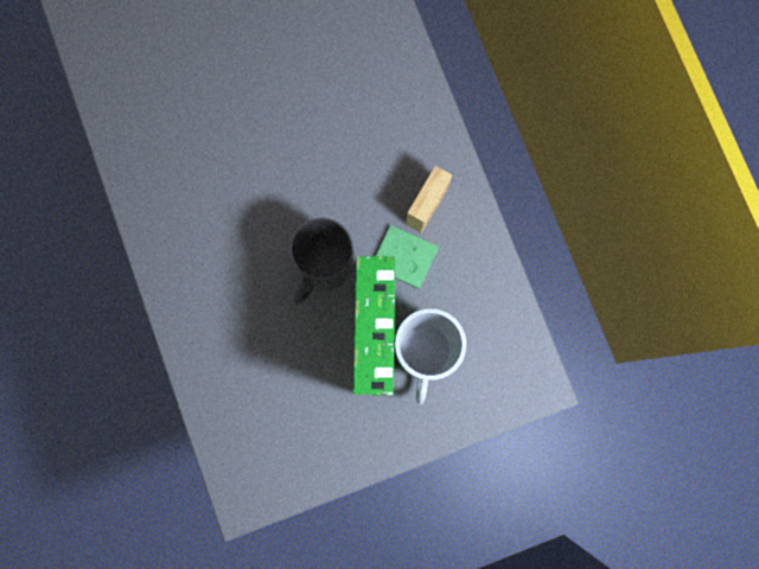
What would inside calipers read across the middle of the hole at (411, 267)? 1.8 centimeters
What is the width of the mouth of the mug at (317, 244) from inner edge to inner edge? 8.0 centimeters
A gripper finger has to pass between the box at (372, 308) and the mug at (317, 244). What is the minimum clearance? 1.5 centimeters
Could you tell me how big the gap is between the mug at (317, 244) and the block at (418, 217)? 8.9 centimeters
